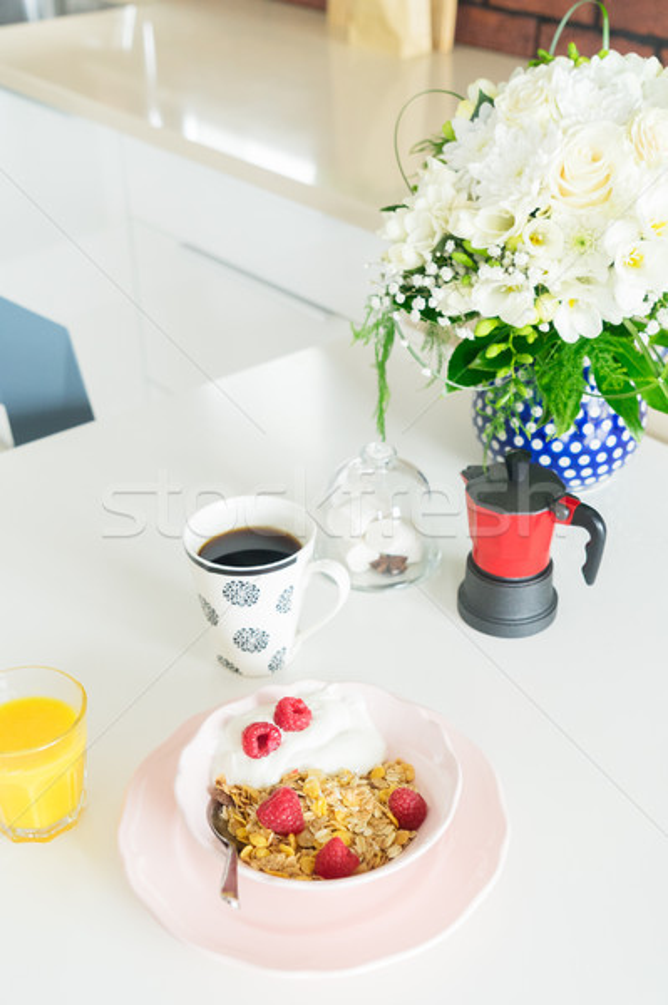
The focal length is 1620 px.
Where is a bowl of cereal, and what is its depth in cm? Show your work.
Location: (322, 781)
Opposite edges: (174, 781), (459, 784)
Size in pixels = √((459 - 174)² + (784 - 781)²) = 285 px
Physical size ≈ 19.4 cm
Distance from the camera = focal length × physical size / size in pixels = 1620 × 19.4 / 285 = 110.3 cm
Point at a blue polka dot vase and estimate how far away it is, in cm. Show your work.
Location: (568, 449)
Opposite edges: (474, 424), (633, 451)
Size in pixels = √((633 - 474)² + (451 - 424)²) = 161 px
Physical size ≈ 14.2 cm
Distance from the camera = focal length × physical size / size in pixels = 1620 × 14.2 / 161 = 142.9 cm
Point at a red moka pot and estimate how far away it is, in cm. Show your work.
Location: (519, 545)
Opposite edges: (504, 635), (529, 454)
Size in pixels = √((529 - 504)² + (635 - 454)²) = 183 px
Physical size ≈ 14.3 cm
Distance from the camera = focal length × physical size / size in pixels = 1620 × 14.3 / 183 = 126.6 cm
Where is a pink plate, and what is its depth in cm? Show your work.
Location: (283, 913)
Opposite edges: (126, 870), (491, 883)
Size in pixels = √((491 - 126)² + (883 - 870)²) = 365 px
Physical size ≈ 24.0 cm
Distance from the camera = focal length × physical size / size in pixels = 1620 × 24.0 / 365 = 106.5 cm
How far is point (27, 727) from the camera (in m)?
1.148
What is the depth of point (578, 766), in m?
1.169
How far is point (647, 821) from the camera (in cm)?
112.6
